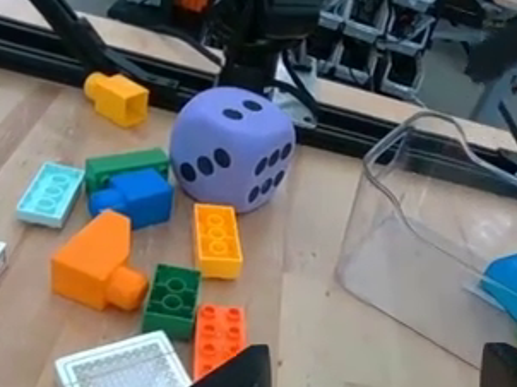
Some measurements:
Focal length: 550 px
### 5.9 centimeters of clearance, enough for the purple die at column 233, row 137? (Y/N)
N

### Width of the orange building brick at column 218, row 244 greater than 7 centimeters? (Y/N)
N

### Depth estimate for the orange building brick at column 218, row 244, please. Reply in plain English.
Estimated at 41.8 centimeters.

